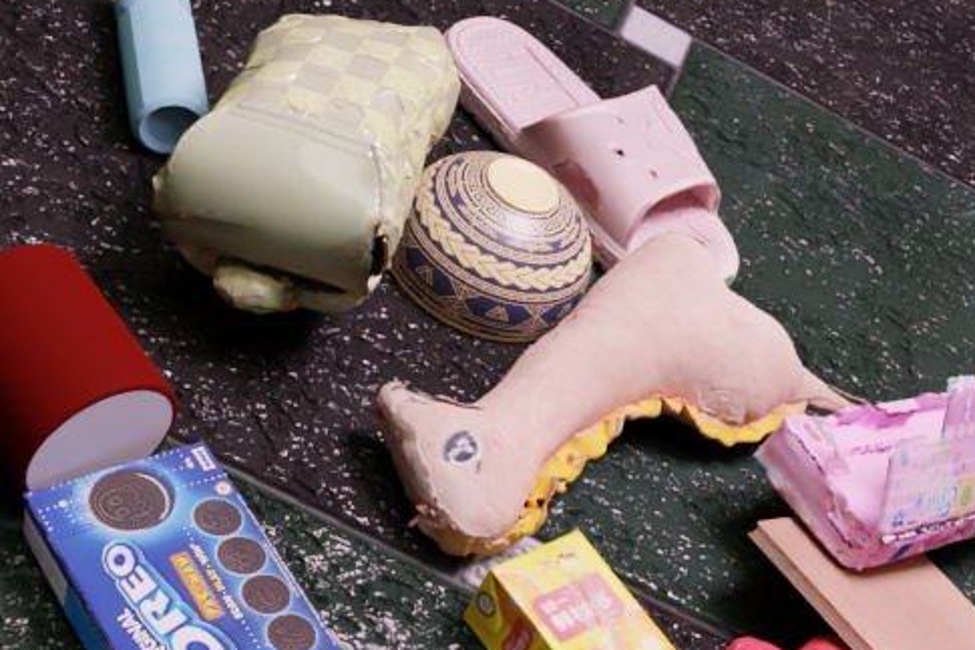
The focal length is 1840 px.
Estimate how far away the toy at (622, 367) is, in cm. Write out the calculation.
Edge pixels: (396, 471), (773, 317)
True size ≈ 20.3 cm
Apparent size = sqrt((773 - 396)^2 + (471 - 317)^2) = 407 px
Distance = focal length * true size / apparent size = 1840 * 20.3 / 407 = 91.8 cm
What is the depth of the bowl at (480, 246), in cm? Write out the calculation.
Edge pixels: (393, 260), (593, 259)
True size ≈ 10.6 cm
Apparent size = sqrt((593 - 393)^2 + (260 - 259)^2) = 200 px
Distance = focal length * true size / apparent size = 1840 * 10.6 / 200 = 97.5 cm
